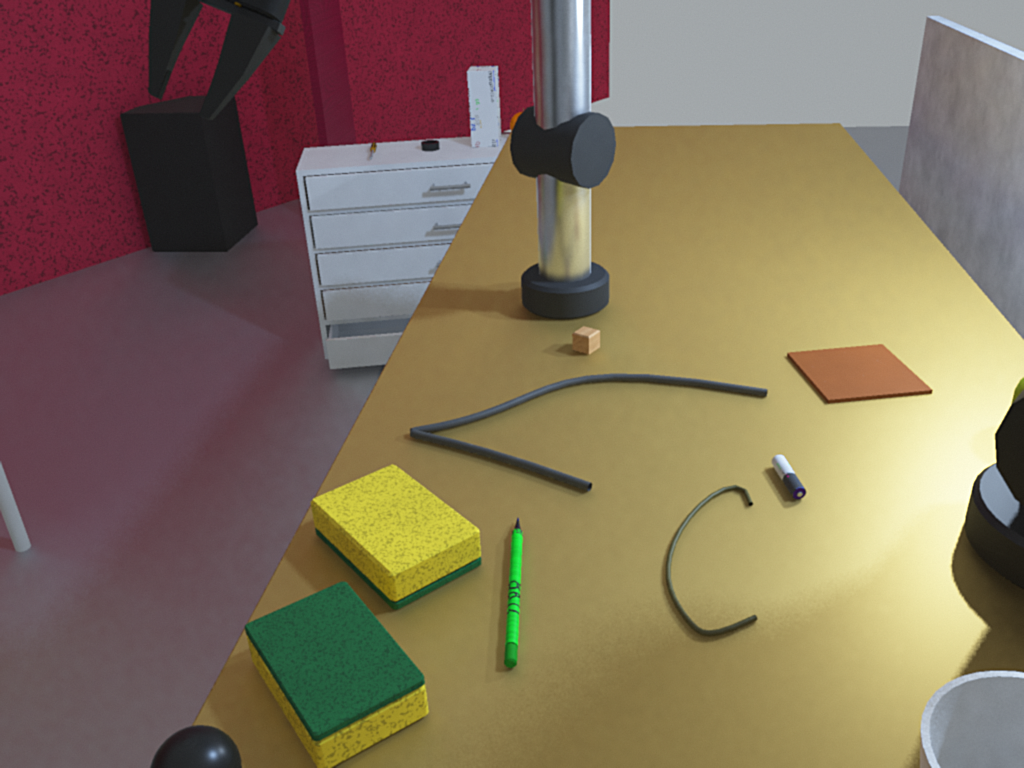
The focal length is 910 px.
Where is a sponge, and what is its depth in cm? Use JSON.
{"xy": [336, 673], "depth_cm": 48.8}
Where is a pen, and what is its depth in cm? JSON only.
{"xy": [513, 598], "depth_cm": 56.5}
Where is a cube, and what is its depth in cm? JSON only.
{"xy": [586, 340], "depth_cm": 86.8}
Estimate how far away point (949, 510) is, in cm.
63.7
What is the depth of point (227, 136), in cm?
332.7
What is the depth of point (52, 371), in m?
2.53
